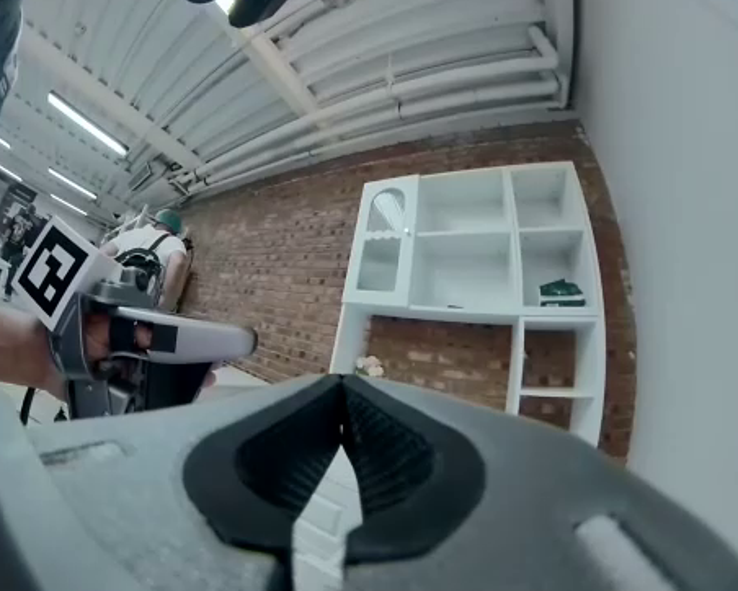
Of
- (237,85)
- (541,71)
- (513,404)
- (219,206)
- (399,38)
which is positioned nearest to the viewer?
(513,404)

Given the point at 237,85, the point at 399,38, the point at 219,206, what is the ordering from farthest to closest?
the point at 219,206, the point at 237,85, the point at 399,38

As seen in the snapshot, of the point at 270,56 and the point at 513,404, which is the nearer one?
the point at 513,404

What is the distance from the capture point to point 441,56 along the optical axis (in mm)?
1235

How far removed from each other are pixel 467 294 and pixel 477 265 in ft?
0.510

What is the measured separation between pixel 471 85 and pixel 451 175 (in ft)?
2.544

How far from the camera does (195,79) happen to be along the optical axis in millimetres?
1452

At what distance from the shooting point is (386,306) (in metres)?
1.057

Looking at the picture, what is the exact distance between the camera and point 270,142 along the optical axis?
5.860 ft

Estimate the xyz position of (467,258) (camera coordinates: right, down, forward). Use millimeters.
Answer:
(501, -174, 1207)

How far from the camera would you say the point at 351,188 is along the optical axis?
1.779 meters

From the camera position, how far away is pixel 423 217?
1195mm

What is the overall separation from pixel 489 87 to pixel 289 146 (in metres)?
1.637

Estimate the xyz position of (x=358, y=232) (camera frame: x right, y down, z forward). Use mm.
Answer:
(-51, -313, 1201)

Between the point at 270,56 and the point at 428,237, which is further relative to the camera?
the point at 270,56

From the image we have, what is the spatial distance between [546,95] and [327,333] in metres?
2.082

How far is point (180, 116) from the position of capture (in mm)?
1908

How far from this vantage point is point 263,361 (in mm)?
1655

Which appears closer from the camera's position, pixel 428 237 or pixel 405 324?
pixel 428 237

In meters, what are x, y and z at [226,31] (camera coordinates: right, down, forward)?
(-0.960, -1.775, 0.916)

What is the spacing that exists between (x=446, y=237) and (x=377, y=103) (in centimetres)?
117.1

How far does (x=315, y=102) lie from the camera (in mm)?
1722

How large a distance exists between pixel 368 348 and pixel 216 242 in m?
2.116
